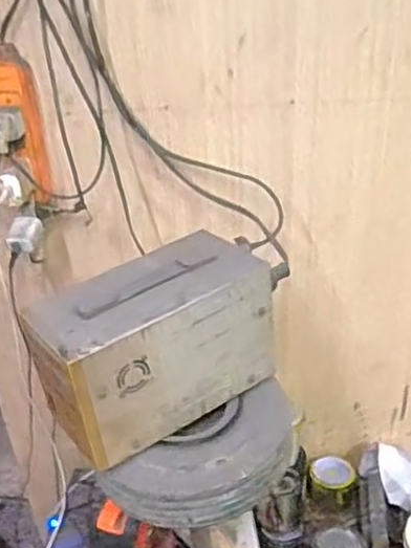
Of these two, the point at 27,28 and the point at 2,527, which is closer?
the point at 27,28

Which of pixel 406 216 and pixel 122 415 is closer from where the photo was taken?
pixel 122 415

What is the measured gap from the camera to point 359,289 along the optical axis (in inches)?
37.68

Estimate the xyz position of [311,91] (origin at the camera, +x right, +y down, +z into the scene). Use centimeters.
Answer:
(13.0, -22.3, 84.0)

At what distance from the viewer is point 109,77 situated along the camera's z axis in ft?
2.809

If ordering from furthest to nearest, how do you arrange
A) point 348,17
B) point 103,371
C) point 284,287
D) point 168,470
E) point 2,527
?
point 2,527
point 284,287
point 348,17
point 168,470
point 103,371

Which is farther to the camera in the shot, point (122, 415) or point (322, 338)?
point (322, 338)

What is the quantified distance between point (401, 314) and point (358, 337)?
0.071 metres

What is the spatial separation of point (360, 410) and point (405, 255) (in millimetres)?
289

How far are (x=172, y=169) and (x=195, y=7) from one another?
0.201m

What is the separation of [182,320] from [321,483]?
0.572m

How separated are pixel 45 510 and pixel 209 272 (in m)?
0.829

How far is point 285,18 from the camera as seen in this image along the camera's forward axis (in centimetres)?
80.3

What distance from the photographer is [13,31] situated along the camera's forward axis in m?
0.847

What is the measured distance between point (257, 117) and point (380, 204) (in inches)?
7.90

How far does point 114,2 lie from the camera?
2.709 feet

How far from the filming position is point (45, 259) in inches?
39.48

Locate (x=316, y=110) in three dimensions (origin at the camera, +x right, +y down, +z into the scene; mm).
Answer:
(137, -203, 850)

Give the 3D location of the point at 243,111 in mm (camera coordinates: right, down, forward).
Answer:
(48, -206, 864)

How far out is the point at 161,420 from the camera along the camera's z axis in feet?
2.299

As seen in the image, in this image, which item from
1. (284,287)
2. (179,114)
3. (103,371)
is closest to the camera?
(103,371)

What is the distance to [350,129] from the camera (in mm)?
856

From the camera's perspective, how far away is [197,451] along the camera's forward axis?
0.711 metres
